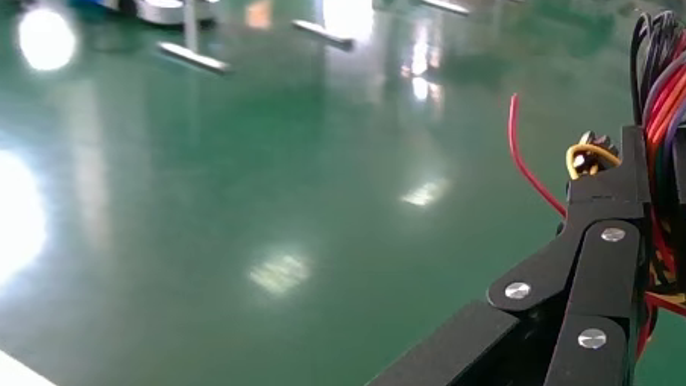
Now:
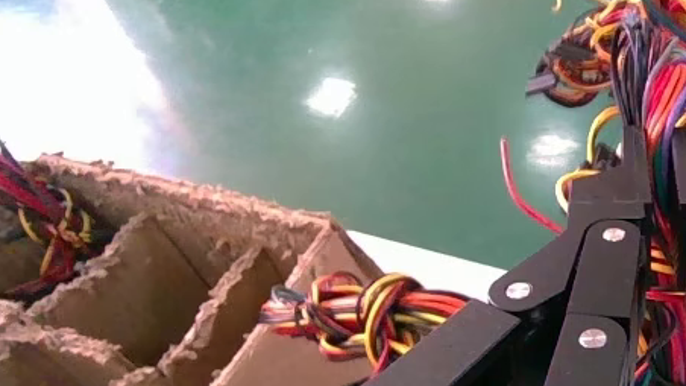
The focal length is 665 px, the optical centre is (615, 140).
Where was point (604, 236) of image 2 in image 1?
on the gripper
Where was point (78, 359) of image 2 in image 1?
out of view
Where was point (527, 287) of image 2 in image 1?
on the gripper
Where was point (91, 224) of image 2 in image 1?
out of view
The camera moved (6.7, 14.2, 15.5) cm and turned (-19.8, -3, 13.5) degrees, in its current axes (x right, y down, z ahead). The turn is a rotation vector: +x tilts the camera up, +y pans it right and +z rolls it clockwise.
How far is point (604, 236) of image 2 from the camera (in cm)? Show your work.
Same point in image 1: it moves with the camera, so can't triangulate
Depth by eye: about 11.7 cm
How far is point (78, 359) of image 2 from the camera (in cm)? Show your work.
Same point in image 1: out of view, so can't triangulate
Depth by eye: about 37.8 cm
